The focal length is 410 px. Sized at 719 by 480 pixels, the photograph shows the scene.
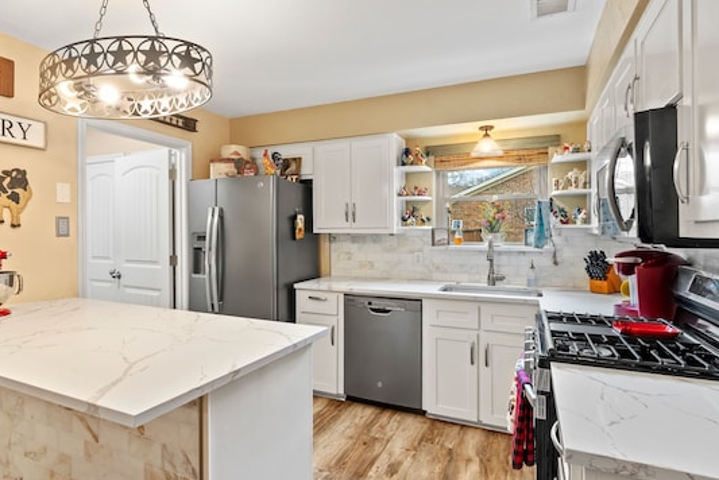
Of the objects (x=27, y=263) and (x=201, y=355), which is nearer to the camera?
(x=201, y=355)

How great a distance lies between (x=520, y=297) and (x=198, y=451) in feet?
7.05

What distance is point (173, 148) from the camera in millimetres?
3513

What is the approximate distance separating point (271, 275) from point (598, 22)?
8.54 feet

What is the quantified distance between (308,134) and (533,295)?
228 cm

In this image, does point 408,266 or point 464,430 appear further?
point 408,266

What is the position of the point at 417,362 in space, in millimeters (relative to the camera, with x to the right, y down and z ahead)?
(404, 859, 2916)

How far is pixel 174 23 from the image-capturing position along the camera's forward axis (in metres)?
2.24

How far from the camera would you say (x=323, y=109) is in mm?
3651

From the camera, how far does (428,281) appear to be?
3.47 meters

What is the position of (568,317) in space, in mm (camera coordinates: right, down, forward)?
(888, 330, 1787)

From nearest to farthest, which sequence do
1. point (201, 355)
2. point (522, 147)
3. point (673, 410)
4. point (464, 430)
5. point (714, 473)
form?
1. point (714, 473)
2. point (673, 410)
3. point (201, 355)
4. point (464, 430)
5. point (522, 147)

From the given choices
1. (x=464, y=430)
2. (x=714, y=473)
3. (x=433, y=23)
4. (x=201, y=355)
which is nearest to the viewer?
(x=714, y=473)

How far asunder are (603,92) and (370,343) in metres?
2.13

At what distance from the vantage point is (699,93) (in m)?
1.01

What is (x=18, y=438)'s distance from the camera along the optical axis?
1523 millimetres

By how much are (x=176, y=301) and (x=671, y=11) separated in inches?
140

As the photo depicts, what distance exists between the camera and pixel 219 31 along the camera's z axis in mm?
2331

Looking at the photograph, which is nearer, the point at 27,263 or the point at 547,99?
the point at 27,263

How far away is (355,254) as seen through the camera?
12.3 feet

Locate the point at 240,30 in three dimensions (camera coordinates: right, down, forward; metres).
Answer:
(-0.67, -1.18, 2.32)

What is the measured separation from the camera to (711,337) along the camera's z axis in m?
1.35

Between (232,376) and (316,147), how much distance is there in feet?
8.96
